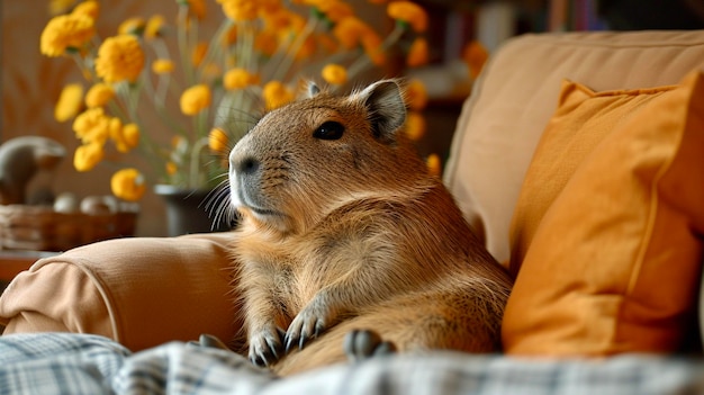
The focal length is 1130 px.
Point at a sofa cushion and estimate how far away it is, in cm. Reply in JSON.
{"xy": [611, 224], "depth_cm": 149.7}
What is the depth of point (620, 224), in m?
1.489
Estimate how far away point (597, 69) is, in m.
2.095
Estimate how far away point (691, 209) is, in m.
1.480
